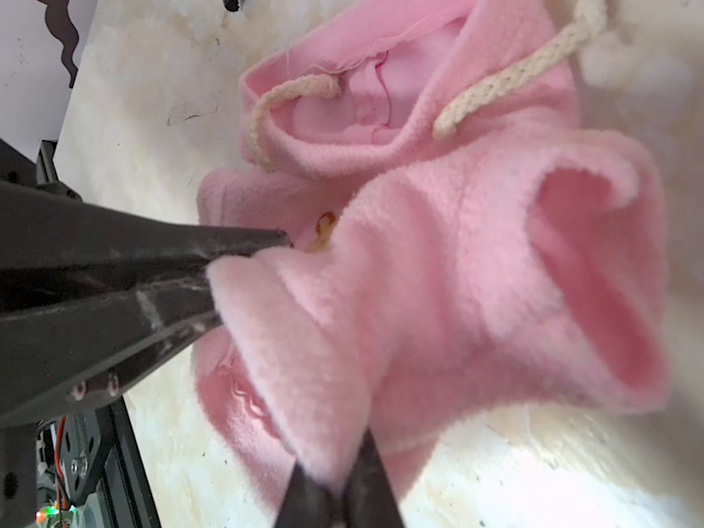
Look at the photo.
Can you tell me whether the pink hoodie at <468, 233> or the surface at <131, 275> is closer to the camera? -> the pink hoodie at <468, 233>
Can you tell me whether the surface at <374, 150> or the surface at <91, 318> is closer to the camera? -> the surface at <91, 318>
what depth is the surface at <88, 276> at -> ~12.1 cm
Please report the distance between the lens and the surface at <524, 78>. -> ~12.1 cm
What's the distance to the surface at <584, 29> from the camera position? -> ~12.2 cm
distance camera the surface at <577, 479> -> ~13.2 cm
